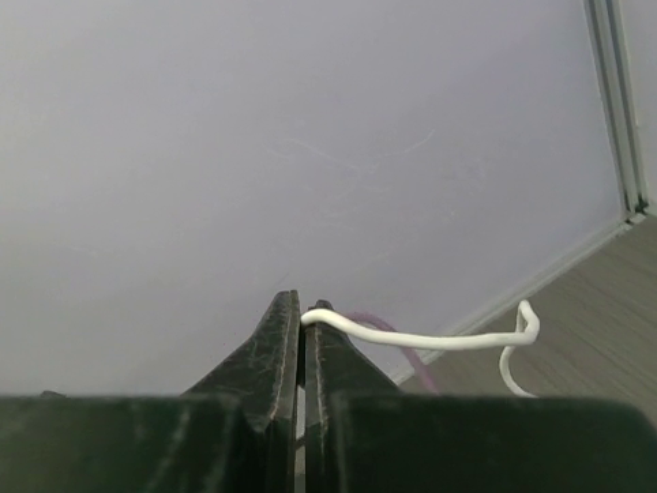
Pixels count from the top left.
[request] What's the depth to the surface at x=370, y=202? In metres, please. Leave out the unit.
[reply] 0.751
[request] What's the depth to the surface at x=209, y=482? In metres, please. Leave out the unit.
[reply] 0.036
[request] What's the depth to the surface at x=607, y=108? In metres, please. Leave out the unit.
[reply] 0.814
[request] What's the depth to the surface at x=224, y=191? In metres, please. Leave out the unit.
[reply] 0.672
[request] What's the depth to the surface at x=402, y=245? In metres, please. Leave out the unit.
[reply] 0.800
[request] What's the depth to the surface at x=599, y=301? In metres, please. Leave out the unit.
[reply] 0.777
